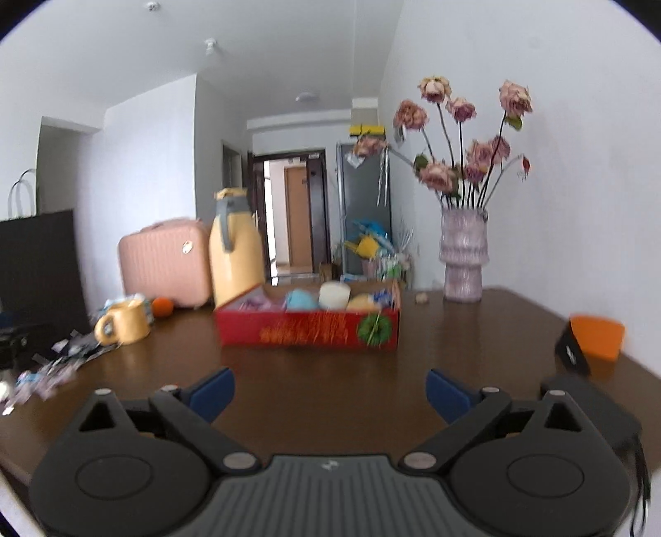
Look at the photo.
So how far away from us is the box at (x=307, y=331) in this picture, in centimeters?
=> 51.7 cm
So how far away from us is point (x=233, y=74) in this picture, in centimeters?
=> 264.7 cm
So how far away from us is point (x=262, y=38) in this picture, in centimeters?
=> 198.6 cm
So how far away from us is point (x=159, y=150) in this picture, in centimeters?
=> 265.1 cm
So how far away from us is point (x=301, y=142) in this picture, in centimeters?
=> 464.0 cm
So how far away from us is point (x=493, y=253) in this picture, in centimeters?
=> 96.6 cm
